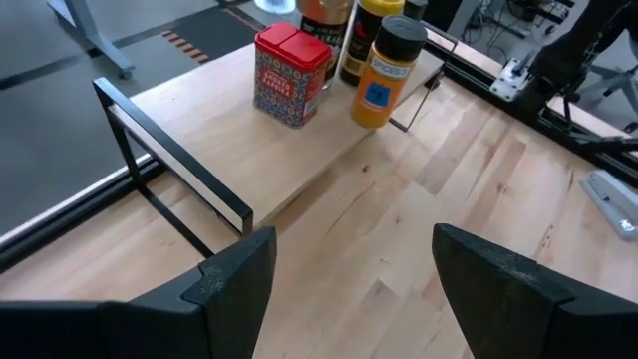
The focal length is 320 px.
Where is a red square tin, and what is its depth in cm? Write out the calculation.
Location: (291, 54)
Endpoints: (275, 117), (297, 29)
Span in the image = √((297 - 275)² + (117 - 29)²) = 91 px
Physical span ≈ 8.9 cm
Depth = focal length × physical span / span in the image = 320 × 8.9 / 91 = 31.3 cm
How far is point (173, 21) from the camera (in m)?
1.993
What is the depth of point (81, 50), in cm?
167.3
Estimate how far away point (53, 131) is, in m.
1.356
